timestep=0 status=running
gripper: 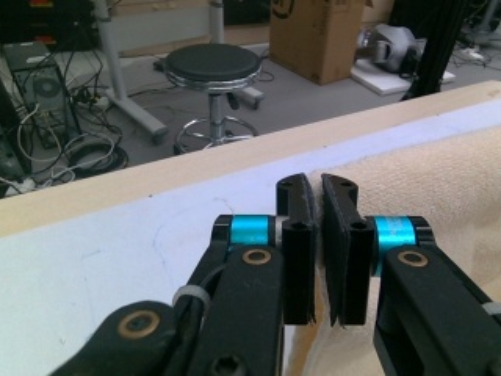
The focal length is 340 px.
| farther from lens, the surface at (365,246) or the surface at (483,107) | surface at (483,107) |
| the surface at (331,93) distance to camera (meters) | 2.02 |
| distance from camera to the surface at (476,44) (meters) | 2.79 |
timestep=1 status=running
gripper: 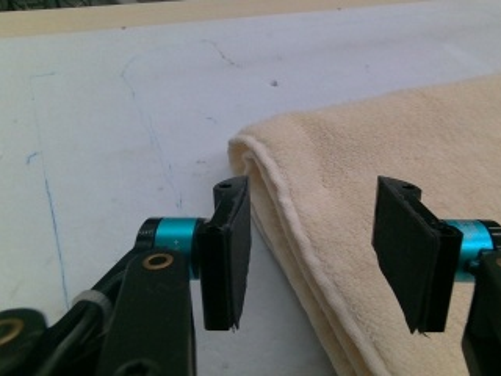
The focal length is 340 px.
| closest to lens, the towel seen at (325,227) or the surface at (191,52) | towel seen at (325,227) |
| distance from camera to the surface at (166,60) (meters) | 0.24 |
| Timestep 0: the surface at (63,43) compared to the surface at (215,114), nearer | surface at (215,114) |
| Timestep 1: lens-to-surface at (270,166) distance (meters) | 0.15 |
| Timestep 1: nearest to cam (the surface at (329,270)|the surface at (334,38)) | surface at (329,270) |
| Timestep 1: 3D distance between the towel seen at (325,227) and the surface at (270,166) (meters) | 0.03 |
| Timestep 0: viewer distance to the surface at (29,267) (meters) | 0.26 |
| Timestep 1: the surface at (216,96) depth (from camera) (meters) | 0.22 |
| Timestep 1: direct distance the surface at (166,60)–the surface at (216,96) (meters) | 0.05 |
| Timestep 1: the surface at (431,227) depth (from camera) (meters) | 0.07 |
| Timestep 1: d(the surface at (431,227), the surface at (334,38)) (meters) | 0.26 |
